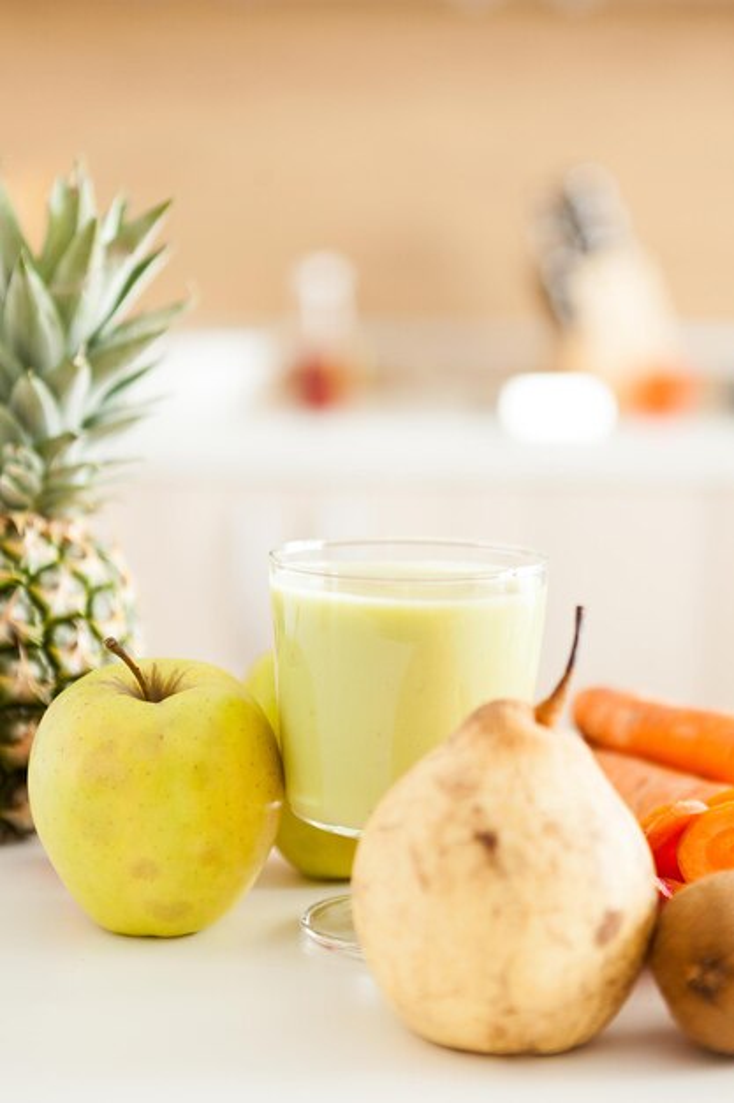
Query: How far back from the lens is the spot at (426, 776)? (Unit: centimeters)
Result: 62.5
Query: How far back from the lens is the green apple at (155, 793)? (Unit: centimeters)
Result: 70.1
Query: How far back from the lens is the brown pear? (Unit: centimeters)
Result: 60.7
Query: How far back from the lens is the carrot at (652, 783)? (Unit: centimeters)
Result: 83.0
